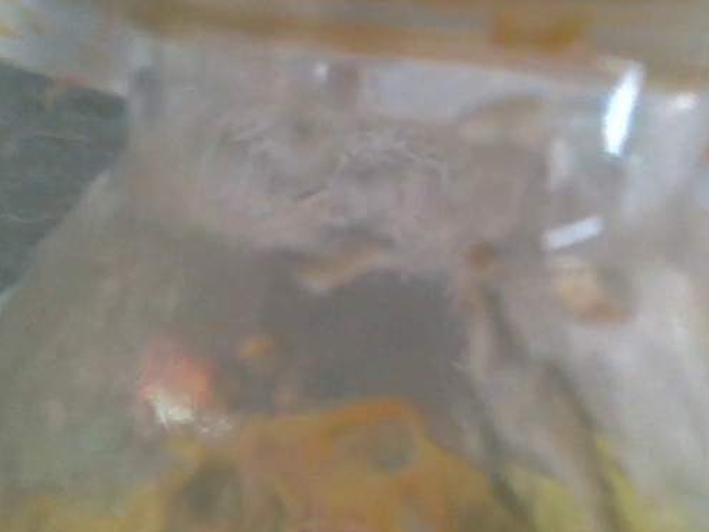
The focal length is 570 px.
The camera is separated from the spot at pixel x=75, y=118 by 48 cm.
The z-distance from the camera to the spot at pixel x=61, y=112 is 47 cm.
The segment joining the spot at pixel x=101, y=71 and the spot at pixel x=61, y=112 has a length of 6 cm.
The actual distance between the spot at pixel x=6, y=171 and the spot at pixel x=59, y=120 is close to 8 cm.
